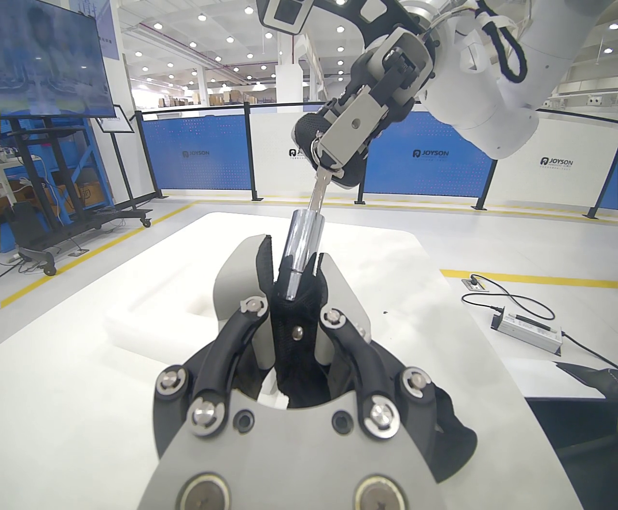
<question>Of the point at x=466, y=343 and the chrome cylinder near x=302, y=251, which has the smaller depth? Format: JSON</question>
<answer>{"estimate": "chrome cylinder near x=302, y=251"}</answer>
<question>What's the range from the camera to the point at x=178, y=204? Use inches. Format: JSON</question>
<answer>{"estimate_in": 123.5}</answer>
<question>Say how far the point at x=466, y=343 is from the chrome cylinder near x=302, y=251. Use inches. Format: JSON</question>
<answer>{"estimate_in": 11.5}</answer>
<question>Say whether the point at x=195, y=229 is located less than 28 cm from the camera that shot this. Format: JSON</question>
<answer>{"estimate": false}</answer>
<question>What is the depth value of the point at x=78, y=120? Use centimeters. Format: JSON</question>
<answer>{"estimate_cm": 208.7}</answer>
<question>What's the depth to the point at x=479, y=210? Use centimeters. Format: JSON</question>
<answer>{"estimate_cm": 271.2}</answer>
